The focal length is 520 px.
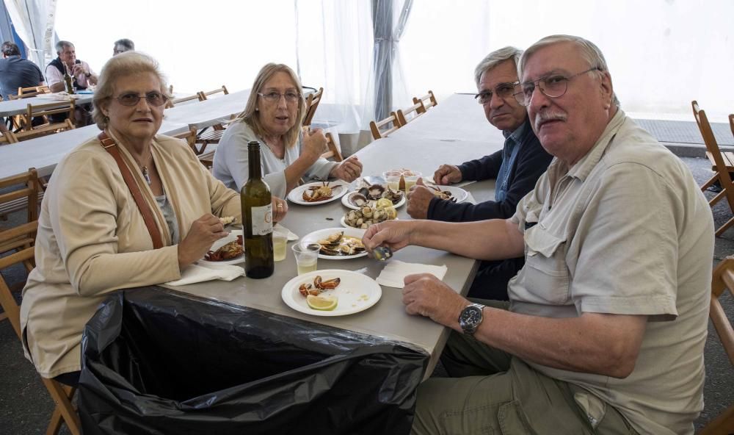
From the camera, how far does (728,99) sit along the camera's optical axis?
5.13 meters

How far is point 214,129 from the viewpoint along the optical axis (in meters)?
5.32

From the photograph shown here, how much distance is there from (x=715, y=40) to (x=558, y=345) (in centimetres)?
522

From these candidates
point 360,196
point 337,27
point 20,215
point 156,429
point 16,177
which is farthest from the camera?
point 337,27

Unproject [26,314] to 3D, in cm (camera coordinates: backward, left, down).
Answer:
(-157, 103, 29)

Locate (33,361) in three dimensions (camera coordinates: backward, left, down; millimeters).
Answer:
(-1557, 998, 429)

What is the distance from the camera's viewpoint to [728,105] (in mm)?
5152

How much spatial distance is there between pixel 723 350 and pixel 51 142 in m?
4.29

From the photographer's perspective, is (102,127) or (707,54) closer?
(102,127)

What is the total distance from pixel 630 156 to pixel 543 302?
1.37ft

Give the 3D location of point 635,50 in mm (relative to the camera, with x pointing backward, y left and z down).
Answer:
(-5098, -2628, -1636)

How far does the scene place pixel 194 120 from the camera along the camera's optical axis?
420cm

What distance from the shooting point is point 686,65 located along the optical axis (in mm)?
5066

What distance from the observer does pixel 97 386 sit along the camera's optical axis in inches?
41.4

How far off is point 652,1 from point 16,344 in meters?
5.70

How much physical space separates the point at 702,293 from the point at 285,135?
1.90m

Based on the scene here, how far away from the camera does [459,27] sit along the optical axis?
17.6ft

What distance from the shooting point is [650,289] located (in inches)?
40.9

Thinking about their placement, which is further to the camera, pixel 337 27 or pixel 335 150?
pixel 337 27

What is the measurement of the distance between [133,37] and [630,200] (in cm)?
727

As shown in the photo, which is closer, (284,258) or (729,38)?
(284,258)

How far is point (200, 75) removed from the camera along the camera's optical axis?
673cm

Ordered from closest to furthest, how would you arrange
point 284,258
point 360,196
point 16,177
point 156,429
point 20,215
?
point 156,429
point 284,258
point 360,196
point 16,177
point 20,215
